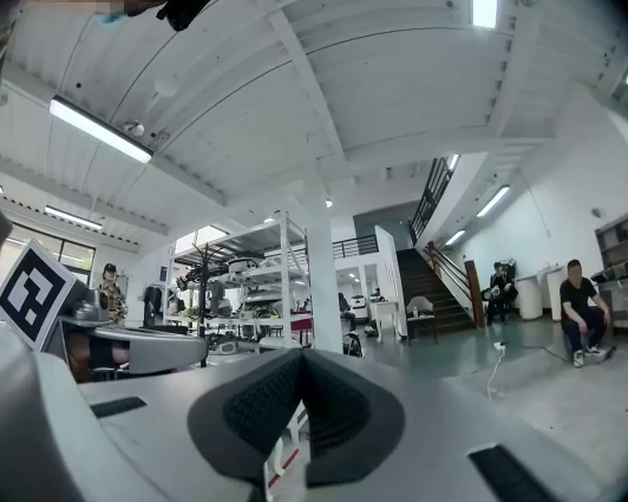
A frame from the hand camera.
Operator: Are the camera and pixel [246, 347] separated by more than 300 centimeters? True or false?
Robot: False
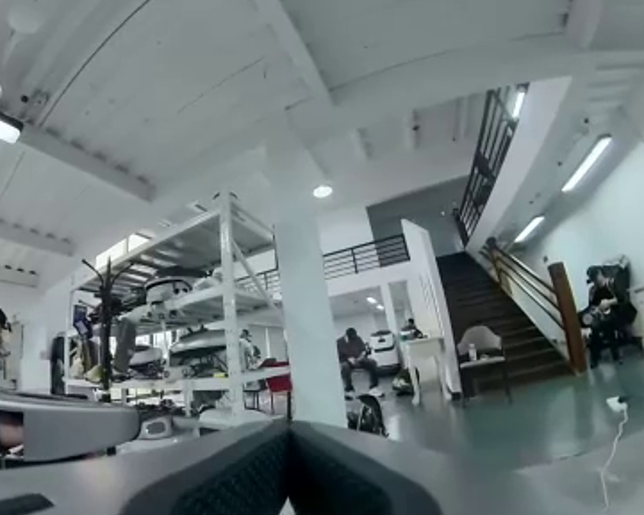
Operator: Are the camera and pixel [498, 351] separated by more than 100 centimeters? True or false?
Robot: True
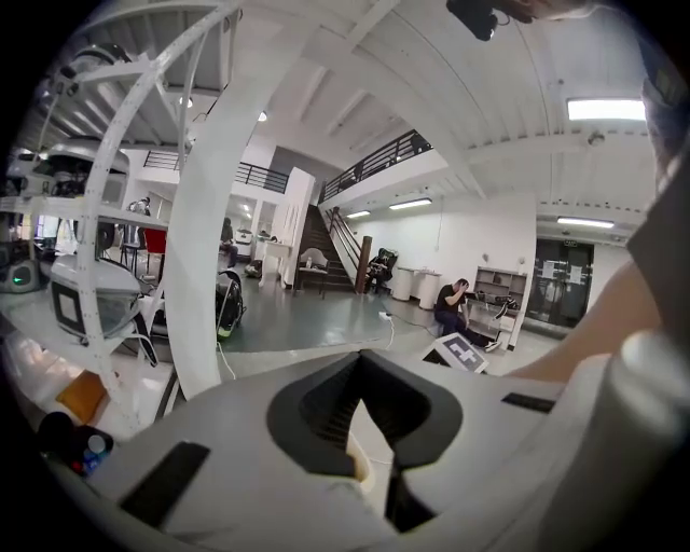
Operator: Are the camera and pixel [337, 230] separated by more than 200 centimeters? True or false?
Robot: True
